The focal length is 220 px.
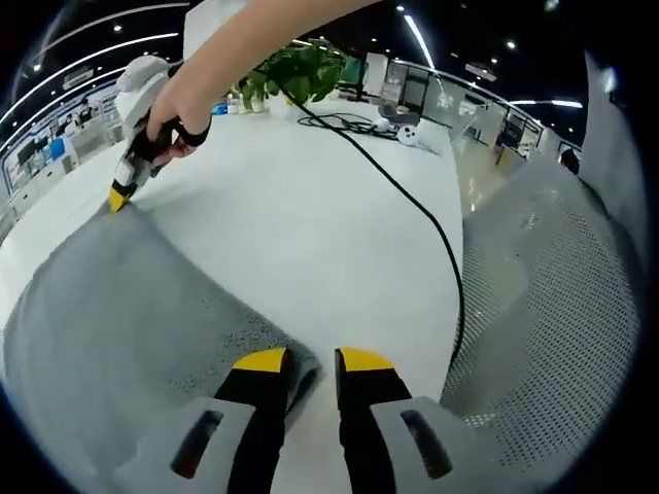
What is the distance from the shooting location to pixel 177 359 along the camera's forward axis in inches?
3.97

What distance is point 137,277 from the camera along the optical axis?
0.450 ft

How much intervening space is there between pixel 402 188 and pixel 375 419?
1.000ft

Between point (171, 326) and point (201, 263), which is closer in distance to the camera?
point (171, 326)

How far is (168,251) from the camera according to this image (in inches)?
6.38

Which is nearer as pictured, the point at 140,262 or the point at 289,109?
the point at 140,262

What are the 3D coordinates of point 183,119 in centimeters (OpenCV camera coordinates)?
(-12.8, -12.2, 14.7)

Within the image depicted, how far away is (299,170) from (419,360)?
281 millimetres

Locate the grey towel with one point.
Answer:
(113, 319)

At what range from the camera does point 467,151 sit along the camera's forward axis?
400.8cm

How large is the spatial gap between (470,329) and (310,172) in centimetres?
27.9

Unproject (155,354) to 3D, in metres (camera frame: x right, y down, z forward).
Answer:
(-0.107, 0.068, 0.099)

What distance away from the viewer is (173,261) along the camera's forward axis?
6.10 inches

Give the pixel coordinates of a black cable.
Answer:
(423, 210)

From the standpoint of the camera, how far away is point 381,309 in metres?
0.152

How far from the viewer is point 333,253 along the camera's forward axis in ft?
0.616

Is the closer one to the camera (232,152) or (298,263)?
(298,263)

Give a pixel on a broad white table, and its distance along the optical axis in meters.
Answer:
[309,226], 0.211 meters

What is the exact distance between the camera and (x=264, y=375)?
78 mm

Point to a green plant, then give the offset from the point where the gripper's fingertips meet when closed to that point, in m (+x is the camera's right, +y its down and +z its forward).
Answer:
(299, 72), offset (-0.062, -0.579, 0.364)
